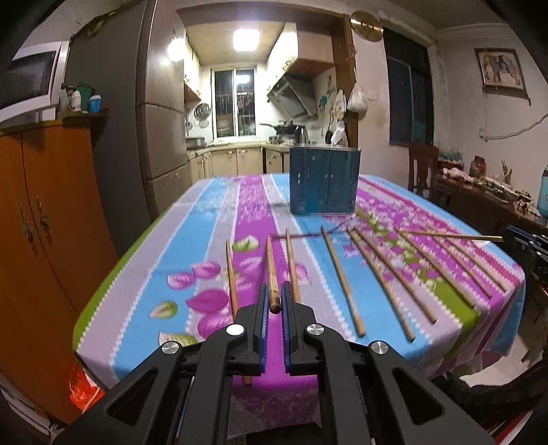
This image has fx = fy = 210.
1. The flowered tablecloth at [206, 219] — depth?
43.2 cm.
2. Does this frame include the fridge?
Yes.
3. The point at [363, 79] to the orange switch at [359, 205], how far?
Can't see any orange switch.
